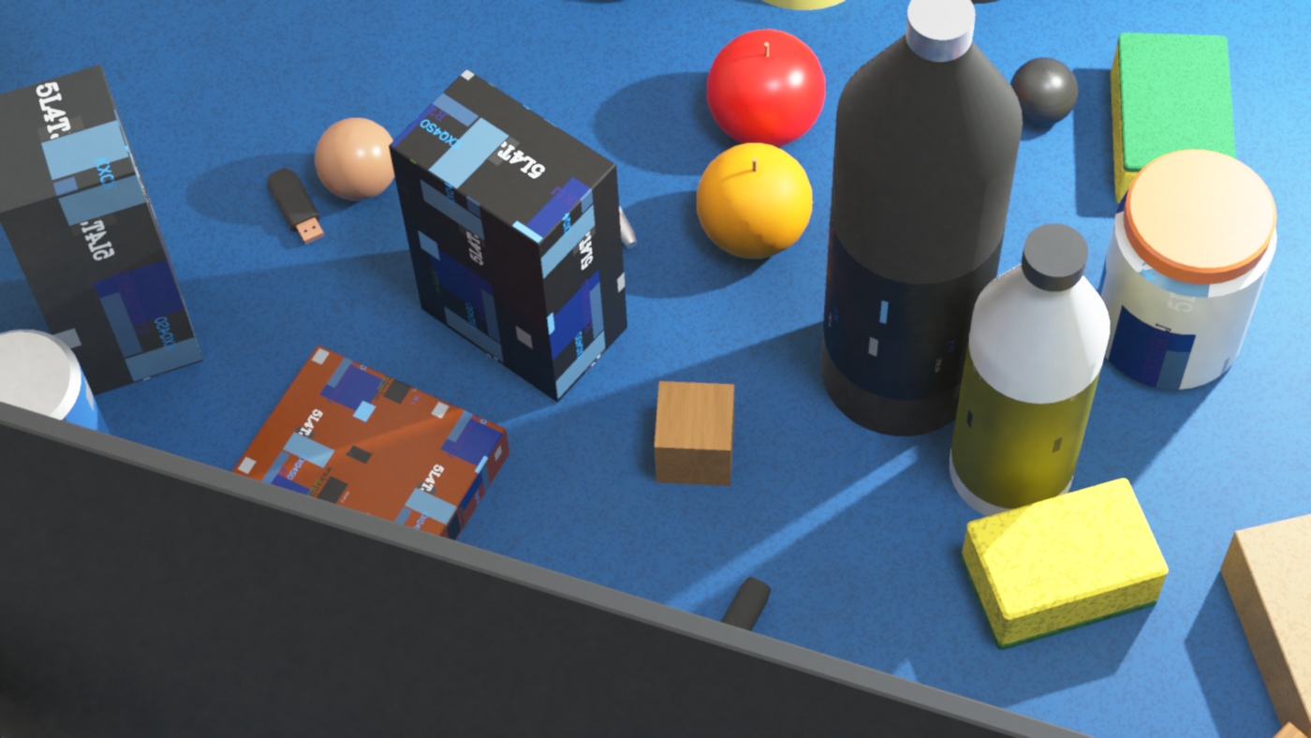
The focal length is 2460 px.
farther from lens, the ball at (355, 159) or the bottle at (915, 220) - The ball.
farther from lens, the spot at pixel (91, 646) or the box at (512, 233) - The box at (512, 233).
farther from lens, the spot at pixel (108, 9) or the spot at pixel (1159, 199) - The spot at pixel (108, 9).
